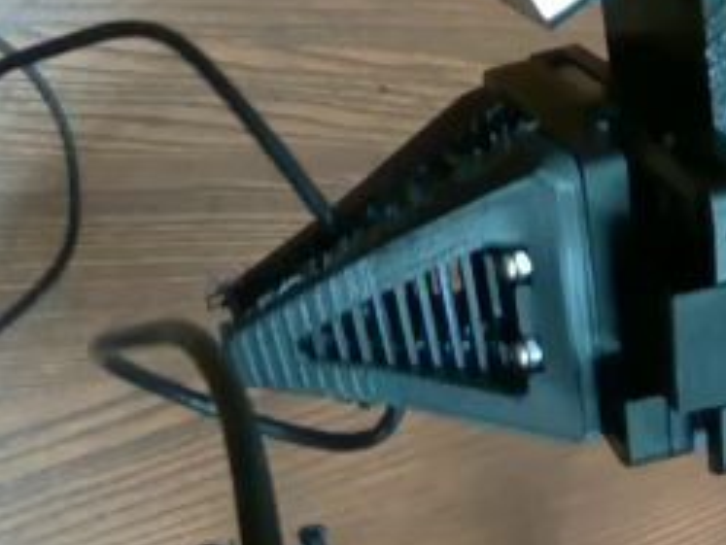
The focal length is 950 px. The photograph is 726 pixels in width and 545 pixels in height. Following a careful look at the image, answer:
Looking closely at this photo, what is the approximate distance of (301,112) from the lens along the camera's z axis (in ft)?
1.628

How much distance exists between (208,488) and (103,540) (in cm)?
5.9

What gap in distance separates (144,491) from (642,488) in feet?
1.263

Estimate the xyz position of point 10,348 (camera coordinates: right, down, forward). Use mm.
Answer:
(-157, 34, 408)

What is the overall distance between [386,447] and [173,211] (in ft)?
0.618

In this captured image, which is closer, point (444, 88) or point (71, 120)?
point (71, 120)

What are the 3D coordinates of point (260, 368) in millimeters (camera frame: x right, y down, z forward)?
(-23, 21, 207)

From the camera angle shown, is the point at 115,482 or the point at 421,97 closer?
the point at 115,482

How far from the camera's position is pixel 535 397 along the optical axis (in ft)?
0.661

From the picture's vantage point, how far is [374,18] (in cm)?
52.1

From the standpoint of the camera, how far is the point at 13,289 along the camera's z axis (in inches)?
16.06

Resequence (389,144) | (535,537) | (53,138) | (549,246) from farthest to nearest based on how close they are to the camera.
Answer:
(535,537) > (389,144) > (53,138) > (549,246)

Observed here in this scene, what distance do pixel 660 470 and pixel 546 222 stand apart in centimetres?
56.2

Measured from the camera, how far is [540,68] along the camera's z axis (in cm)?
23.1

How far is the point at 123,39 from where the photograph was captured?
17.04 inches

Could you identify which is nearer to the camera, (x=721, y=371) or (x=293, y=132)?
(x=721, y=371)

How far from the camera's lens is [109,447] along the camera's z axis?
1.446 feet

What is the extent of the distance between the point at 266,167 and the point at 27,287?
137 mm

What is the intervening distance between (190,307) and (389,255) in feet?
0.929

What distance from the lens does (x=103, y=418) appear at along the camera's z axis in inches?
17.23

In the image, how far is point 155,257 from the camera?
0.450 meters

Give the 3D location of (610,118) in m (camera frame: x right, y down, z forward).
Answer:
(0.051, -0.032, 0.202)

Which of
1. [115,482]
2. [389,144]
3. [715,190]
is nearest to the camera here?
[715,190]
